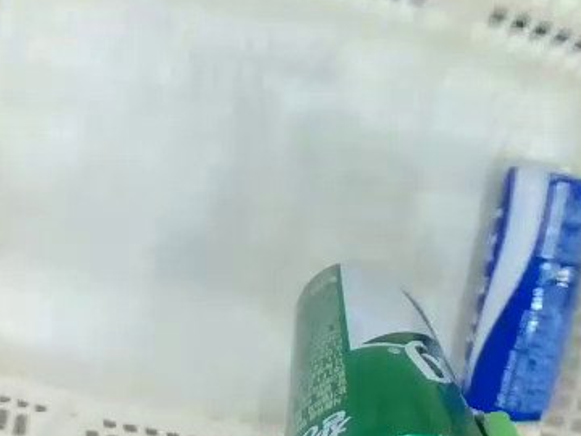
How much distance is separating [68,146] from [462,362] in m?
0.254

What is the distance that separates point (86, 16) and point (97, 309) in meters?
0.163

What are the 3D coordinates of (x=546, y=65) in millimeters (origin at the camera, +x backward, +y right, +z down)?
(-303, 142, -91)

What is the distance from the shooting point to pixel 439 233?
12.43 inches

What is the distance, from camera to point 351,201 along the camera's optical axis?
31.6cm

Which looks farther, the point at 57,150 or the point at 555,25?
the point at 57,150

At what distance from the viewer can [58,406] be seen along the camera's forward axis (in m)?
0.292

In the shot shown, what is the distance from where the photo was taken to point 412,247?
316mm

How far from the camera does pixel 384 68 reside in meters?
0.313

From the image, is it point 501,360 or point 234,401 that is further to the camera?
point 234,401

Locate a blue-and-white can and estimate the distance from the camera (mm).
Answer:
(531, 294), 269 mm

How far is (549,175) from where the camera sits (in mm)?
272

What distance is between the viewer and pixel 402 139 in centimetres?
31.5

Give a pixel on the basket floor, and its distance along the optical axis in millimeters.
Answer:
(202,191), 313 millimeters

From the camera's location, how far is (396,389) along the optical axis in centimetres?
12.7

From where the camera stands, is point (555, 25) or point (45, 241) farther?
point (45, 241)

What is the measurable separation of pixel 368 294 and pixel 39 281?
0.686 ft

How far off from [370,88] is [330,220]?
7.6 cm

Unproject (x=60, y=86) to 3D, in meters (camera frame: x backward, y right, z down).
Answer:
(-0.308, -0.130, -0.076)
